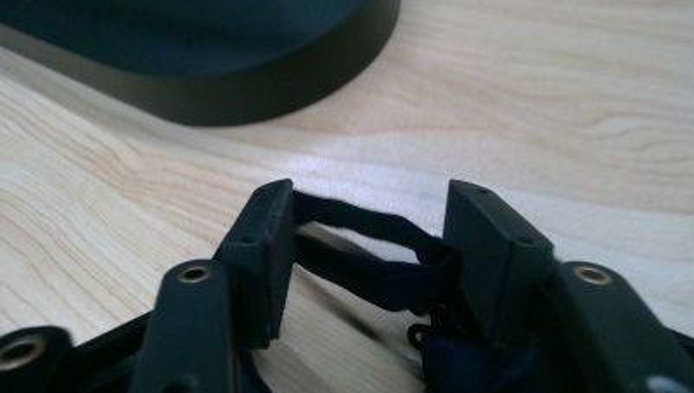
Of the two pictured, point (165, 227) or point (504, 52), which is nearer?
point (165, 227)

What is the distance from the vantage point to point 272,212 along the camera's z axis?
3.33 inches

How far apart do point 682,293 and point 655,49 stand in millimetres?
99

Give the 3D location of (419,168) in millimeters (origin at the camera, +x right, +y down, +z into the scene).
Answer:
(26, -10, 137)

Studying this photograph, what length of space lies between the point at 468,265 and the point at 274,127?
0.328ft

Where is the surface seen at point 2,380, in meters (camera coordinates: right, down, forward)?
(-0.045, 0.024, 0.048)

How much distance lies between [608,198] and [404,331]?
8.0 cm

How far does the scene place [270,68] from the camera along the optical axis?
133 mm

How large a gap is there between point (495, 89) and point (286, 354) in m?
0.125

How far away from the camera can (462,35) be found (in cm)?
16.7

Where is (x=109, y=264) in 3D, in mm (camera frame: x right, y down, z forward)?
(-86, 24, 134)

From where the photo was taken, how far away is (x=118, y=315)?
0.124 m

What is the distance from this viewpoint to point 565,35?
16.0 centimetres

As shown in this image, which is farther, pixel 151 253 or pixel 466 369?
pixel 151 253

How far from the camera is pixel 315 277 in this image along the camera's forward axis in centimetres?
12.1

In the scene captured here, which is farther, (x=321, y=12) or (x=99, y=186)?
(x=321, y=12)

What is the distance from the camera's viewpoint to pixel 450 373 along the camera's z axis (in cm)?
7.8

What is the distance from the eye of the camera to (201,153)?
15.3cm

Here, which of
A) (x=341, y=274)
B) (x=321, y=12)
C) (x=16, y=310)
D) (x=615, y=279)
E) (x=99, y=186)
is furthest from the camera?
(x=321, y=12)

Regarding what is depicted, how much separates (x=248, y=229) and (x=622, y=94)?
0.482 ft

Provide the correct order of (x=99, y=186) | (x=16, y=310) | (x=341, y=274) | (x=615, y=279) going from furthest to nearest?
1. (x=99, y=186)
2. (x=16, y=310)
3. (x=341, y=274)
4. (x=615, y=279)

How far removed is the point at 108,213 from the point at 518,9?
0.195 meters

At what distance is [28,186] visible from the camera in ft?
0.512
